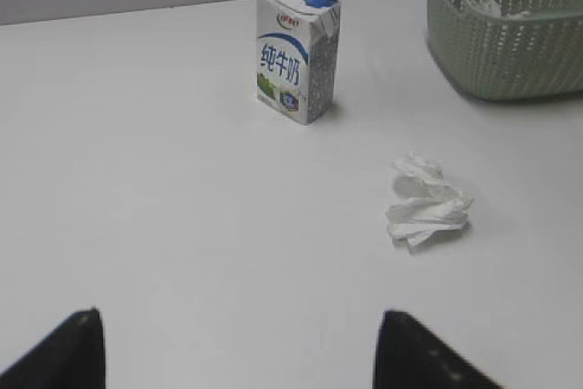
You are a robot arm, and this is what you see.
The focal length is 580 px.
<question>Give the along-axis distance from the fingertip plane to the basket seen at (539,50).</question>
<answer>about 14.8in</answer>
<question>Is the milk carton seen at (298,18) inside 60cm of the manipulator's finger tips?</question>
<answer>yes</answer>
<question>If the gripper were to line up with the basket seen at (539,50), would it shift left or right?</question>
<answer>right</answer>
